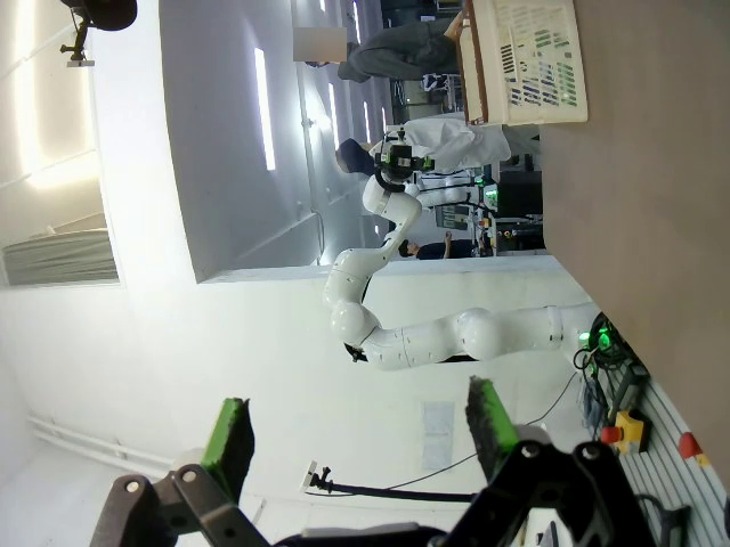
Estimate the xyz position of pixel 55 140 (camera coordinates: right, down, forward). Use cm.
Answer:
(-260.6, -118.2, 259.9)

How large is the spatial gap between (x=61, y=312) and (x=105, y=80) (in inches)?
71.17

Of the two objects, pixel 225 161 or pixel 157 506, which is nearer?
pixel 157 506

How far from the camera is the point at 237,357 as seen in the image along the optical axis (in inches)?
92.81

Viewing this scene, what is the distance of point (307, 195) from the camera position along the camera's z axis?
4169 mm

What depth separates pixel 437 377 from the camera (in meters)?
2.188

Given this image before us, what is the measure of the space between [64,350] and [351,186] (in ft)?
13.093

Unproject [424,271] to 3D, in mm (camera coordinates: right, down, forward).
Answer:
(290, -46, 1986)

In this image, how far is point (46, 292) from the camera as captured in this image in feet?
8.388

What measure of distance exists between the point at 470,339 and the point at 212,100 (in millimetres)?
2336

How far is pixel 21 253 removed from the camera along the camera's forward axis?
2577 millimetres

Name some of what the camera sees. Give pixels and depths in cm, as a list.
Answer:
- basket (530, 58): 61.4 cm

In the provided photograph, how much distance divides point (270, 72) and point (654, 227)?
11.812ft

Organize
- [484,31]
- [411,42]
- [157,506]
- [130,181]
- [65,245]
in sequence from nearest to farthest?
[157,506] → [484,31] → [411,42] → [130,181] → [65,245]

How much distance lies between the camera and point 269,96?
10.752 feet

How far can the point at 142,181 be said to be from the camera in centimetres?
209.0

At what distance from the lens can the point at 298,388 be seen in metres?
2.359

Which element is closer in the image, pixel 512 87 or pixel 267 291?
pixel 512 87
